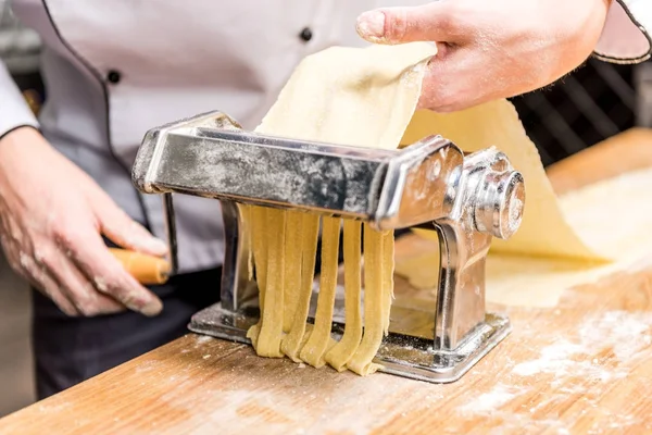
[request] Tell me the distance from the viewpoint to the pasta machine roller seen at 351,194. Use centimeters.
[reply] 66.4 cm
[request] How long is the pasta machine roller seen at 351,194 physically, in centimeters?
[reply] 21.0 cm
